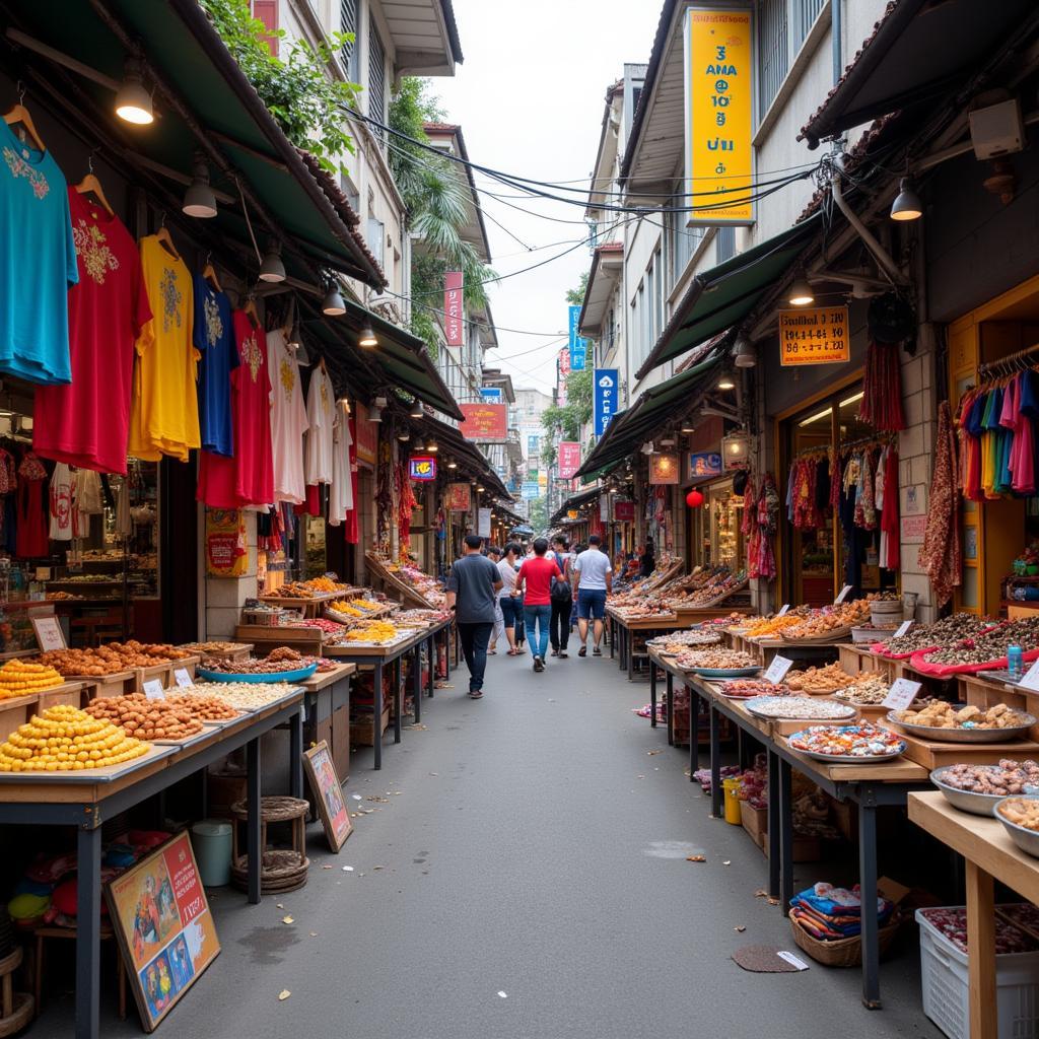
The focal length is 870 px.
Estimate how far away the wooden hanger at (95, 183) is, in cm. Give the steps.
Edges: (91, 155), (112, 215)
True size ≈ 34.9 cm
Size in pixels = sqrt((112 - 91)^2 + (215 - 155)^2) = 64 px
Depth = focal length * true size / size in pixels = 870 * 34.9 / 64 = 474.4 cm
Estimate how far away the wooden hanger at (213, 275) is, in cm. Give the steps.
Edges: (207, 256), (221, 291)
True size ≈ 28.2 cm
Size in pixels = sqrt((221 - 207)^2 + (291 - 256)^2) = 38 px
Depth = focal length * true size / size in pixels = 870 * 28.2 / 38 = 645.6 cm
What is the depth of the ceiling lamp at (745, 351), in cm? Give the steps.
Edges: (742, 337), (742, 369)
True size ≈ 36.9 cm
Size in pixels = 369 - 337 = 32 px
Depth = focal length * true size / size in pixels = 870 * 36.9 / 32 = 1003.2 cm
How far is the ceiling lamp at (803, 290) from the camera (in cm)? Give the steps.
Edges: (801, 277), (801, 307)
True size ≈ 26.9 cm
Size in pixels = 307 - 277 = 30 px
Depth = focal length * true size / size in pixels = 870 * 26.9 / 30 = 780.1 cm
